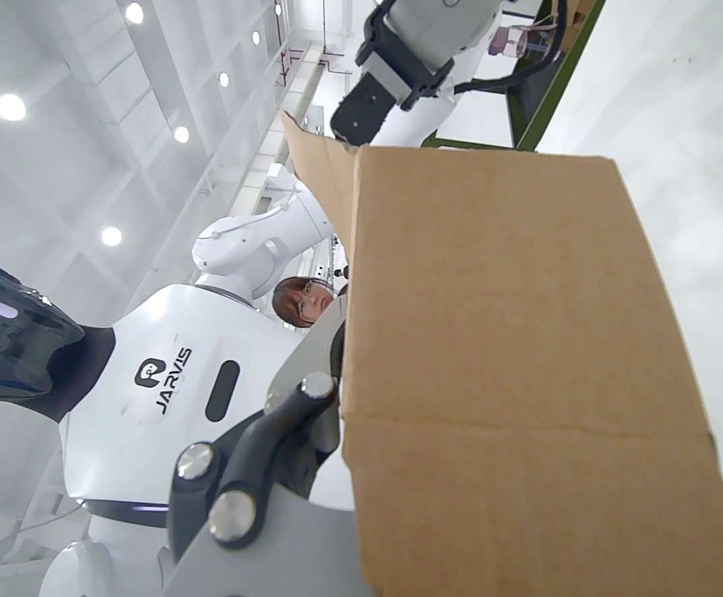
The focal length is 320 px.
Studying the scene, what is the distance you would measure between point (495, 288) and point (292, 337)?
40.7 centimetres

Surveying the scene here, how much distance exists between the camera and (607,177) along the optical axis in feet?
0.283

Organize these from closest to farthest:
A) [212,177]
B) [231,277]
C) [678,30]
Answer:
[678,30] → [231,277] → [212,177]

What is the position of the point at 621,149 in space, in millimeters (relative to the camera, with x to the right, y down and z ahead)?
(303, -174, 346)

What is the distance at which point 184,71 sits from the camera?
4419 mm

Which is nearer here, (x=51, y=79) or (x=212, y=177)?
(x=51, y=79)

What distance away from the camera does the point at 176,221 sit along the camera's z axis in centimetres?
478.9

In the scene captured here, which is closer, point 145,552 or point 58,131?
point 145,552

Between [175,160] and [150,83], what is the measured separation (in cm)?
105.1

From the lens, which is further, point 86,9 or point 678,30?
point 86,9

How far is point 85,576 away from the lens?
11.45 inches

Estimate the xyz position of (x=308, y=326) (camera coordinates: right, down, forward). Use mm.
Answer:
(-199, 96, 1134)

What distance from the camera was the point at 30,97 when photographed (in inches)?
117.96

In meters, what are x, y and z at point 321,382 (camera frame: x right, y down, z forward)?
(-0.011, 0.022, 0.082)

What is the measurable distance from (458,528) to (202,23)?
6.475m

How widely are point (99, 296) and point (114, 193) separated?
1.326m

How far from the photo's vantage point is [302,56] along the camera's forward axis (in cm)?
625.7

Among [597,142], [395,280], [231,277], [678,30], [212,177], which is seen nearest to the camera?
[395,280]

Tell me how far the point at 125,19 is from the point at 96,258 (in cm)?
300.7

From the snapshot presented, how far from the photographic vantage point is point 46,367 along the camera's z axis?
0.381 m

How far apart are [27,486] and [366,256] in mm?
5755

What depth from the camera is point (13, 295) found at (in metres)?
0.364

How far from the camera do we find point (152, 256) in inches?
178.66
